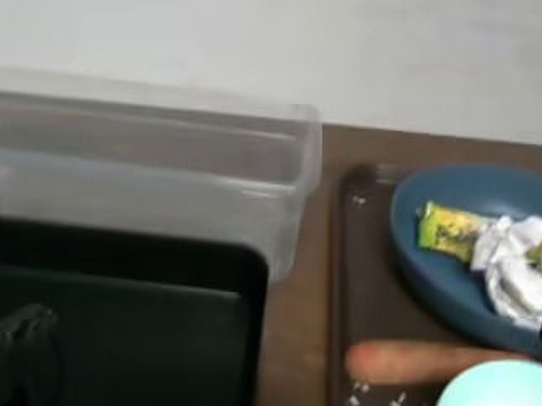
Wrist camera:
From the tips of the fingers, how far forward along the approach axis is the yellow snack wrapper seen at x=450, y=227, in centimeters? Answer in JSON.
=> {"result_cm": 32.4}
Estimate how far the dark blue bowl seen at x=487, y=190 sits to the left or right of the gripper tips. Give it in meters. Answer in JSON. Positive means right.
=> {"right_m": 0.175}
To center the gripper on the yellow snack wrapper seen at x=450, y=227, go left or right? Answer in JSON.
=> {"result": "right"}
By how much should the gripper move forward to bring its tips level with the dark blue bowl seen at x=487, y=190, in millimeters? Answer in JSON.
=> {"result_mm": 365}
